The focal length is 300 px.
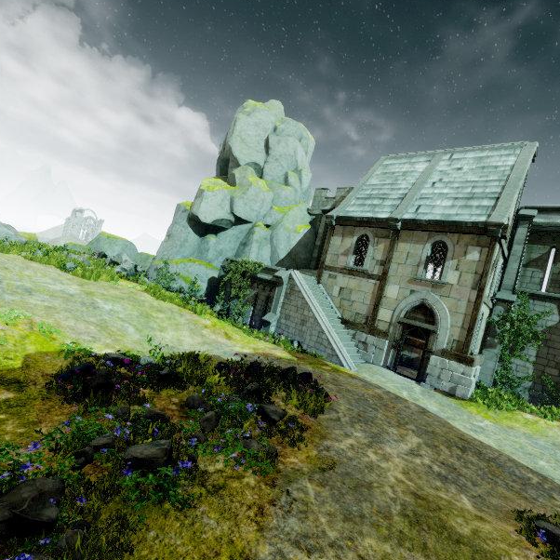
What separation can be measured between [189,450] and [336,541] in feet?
7.81

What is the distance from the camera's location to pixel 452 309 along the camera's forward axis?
520 inches

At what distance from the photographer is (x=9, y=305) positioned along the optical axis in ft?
26.2

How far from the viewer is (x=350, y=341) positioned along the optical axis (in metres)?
15.3

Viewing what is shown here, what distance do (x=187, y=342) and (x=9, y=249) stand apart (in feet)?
29.2

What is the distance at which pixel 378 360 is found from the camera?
1463cm

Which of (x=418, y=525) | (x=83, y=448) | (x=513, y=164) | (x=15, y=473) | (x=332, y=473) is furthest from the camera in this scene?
(x=513, y=164)

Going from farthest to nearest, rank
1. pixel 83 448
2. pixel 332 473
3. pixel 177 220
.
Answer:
pixel 177 220, pixel 332 473, pixel 83 448

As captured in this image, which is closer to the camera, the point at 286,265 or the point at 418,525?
the point at 418,525

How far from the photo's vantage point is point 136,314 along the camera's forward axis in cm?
1110

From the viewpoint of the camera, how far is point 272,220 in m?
22.9

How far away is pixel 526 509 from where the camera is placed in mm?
5303

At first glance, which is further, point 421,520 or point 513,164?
point 513,164

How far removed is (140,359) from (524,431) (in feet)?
42.3

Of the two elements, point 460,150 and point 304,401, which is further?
point 460,150

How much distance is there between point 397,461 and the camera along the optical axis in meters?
5.96

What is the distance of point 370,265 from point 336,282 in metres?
2.23

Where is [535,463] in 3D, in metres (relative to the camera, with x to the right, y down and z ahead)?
(6.75, 4.85, 7.70)

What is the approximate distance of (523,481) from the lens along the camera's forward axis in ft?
22.0

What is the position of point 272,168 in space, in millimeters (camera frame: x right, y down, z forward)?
(-654, -9437, 25426)

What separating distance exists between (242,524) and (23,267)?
1204 cm

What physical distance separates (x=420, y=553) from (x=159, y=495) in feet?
11.0

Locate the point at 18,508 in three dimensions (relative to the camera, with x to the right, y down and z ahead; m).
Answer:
(-2.46, 2.15, 2.80)
